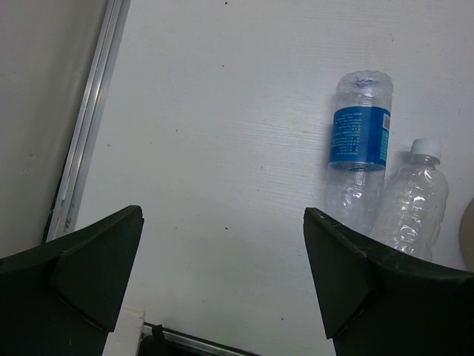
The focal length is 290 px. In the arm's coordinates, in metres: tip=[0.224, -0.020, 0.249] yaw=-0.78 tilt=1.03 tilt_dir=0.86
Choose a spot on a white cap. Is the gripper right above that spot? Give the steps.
White cap: pixel (424, 146)
Where the gripper would land: (251, 219)
Offset right in the image: about 0.199 m
Offset up in the image: about 0.080 m
Image right, in the arm's axes = (cos(yaw), sin(yaw)) = (cos(-0.78), sin(-0.78)) = (0.711, -0.703)
Image up, in the arm's axes = (-sin(yaw), cos(yaw)) = (0.703, 0.711)
Move = offset right * image right + offset up * image up = 0.199 * (0.711, -0.703) + 0.080 * (0.703, 0.711) = (0.198, -0.083) m
Goal = tip + move = (0.224, -0.020) + (0.198, -0.083) = (0.422, -0.103) m
Length of the move = sqrt(0.198^2 + (-0.083)^2) = 0.215 m
Lined up (within 0.02 m)? 0.215 >= 0.02, so no
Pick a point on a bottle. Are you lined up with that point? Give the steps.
Bottle: pixel (358, 159)
Where the gripper would land: (251, 219)
Offset right in the image: about 0.122 m
Offset up in the image: about 0.064 m
Image right, in the arm's axes = (cos(yaw), sin(yaw)) = (cos(-0.78), sin(-0.78)) = (0.711, -0.703)
Image up, in the arm's axes = (-sin(yaw), cos(yaw)) = (0.703, 0.711)
Move = offset right * image right + offset up * image up = 0.122 * (0.711, -0.703) + 0.064 * (0.703, 0.711) = (0.132, -0.040) m
Goal = tip + move = (0.224, -0.020) + (0.132, -0.040) = (0.356, -0.060) m
Length of the move = sqrt(0.132^2 + (-0.040)^2) = 0.138 m
Lined up (within 0.02 m)? 0.138 >= 0.02, so no
